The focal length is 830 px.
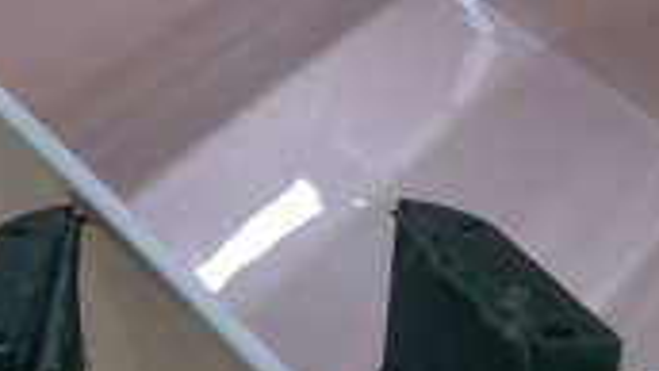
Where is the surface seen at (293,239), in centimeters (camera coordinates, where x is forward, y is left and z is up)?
(24.3, 1.1, -1.6)

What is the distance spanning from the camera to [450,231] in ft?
0.299

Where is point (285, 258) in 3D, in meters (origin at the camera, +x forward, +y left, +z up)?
(0.238, 0.013, -0.021)

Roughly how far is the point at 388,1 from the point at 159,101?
0.318 feet

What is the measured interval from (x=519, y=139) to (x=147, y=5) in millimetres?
129

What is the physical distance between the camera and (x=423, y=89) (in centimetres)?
28.6

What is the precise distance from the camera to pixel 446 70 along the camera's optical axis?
29.4 centimetres

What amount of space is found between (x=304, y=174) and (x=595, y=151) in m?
0.097

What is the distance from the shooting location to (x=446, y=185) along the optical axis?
26.6 cm

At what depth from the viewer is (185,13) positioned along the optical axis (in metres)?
0.243

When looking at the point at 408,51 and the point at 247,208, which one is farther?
the point at 408,51

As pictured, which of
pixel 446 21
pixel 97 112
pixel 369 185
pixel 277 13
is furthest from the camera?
pixel 446 21

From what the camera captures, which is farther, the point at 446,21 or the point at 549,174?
the point at 446,21

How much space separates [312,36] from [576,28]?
0.287 feet

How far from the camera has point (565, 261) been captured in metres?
0.261

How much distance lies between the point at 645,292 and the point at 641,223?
25 mm

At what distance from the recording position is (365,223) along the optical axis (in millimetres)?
252

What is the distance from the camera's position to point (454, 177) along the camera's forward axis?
0.883ft

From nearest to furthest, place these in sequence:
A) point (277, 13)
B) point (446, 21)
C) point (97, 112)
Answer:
point (97, 112) → point (277, 13) → point (446, 21)

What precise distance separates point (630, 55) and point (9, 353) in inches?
10.38

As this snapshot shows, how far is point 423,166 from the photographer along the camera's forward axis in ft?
0.882

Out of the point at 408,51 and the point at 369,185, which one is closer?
the point at 369,185

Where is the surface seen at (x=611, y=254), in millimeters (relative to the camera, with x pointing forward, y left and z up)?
(267, -82, -21)
